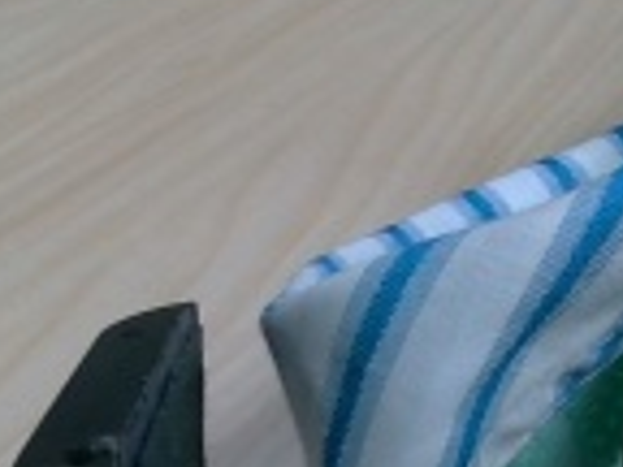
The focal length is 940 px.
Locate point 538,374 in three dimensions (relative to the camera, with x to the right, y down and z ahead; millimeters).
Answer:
(22, 14, 89)

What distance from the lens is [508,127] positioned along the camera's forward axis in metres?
0.31

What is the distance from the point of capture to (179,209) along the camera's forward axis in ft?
0.87

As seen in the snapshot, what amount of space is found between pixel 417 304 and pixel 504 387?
12 millimetres

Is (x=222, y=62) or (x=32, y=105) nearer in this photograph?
(x=32, y=105)

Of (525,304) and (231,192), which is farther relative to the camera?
(231,192)

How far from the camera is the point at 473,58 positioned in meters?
0.34

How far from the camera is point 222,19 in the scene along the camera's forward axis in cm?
34.2

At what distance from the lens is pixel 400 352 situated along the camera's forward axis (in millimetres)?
88

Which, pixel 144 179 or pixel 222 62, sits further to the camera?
pixel 222 62

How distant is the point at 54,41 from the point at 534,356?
0.26 meters

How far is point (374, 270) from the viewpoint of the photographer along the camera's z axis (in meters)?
0.09

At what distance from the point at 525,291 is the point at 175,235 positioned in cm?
17.7

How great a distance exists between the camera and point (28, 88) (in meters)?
0.30

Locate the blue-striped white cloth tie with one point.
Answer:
(547, 339)

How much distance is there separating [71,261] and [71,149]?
4.8 cm

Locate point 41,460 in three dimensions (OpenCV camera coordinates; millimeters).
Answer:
(-21, 18, 72)

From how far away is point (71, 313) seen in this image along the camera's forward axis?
23.1 cm
